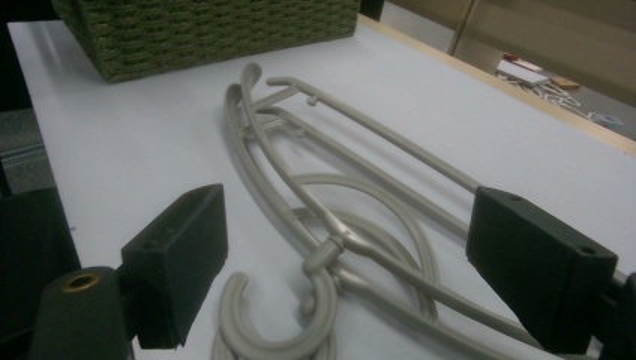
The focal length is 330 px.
Query: In terms of depth, which comes first from the camera: the spot at 197,233 or the basket at 203,35?
Options: the spot at 197,233 | the basket at 203,35
Result: the spot at 197,233
Query: does the spot at 81,299 exceed 3 centimetres in distance from the camera
Options: No | Yes
Result: Yes
Query: What's the camera's distance to the spot at 504,44?
Options: 60.2 centimetres | 154.8 centimetres | 96.5 centimetres
Result: 154.8 centimetres
Query: Is the spot at 254,228 less than 9.7 centimetres from the camera?
Options: Yes | No
Result: No
Query: Is the spot at 182,29 less than 16 centimetres from the camera?
Options: Yes | No
Result: No
Query: Please tell me the depth of the spot at 113,257 as seen from the camera.
Options: 12.9 centimetres | 20.7 centimetres | 8.0 centimetres
Result: 20.7 centimetres
Query: Depth estimate for the spot at 113,242, please.
Options: 158.6 centimetres | 81.4 centimetres | 21.5 centimetres | 41.8 centimetres
Result: 21.5 centimetres
Query: Distance from the basket at 203,35 to the spot at 81,299?
Options: 39.5 centimetres | 58.0 centimetres
Result: 39.5 centimetres
